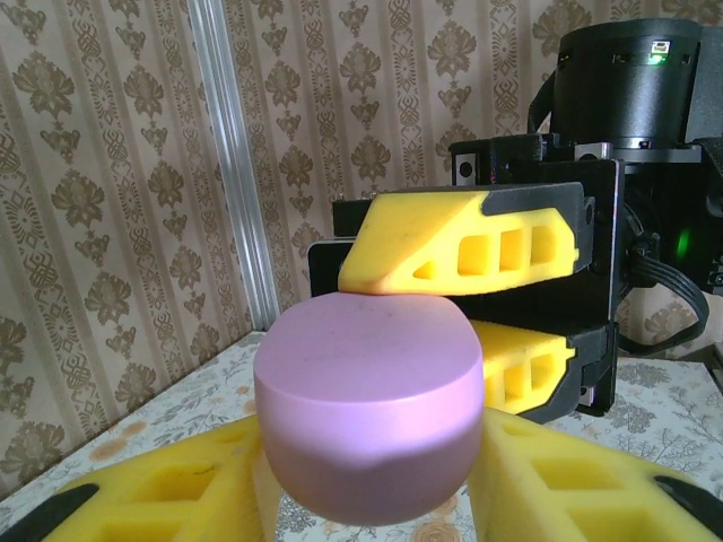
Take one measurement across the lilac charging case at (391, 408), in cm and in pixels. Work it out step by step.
True span ~ 3.8 cm
Edge pixels: (258, 408), (482, 408)
Span in pixels = 482 - 258 = 224 px
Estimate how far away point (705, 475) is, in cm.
38.2
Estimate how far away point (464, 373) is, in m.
0.069
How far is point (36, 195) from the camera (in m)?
0.511
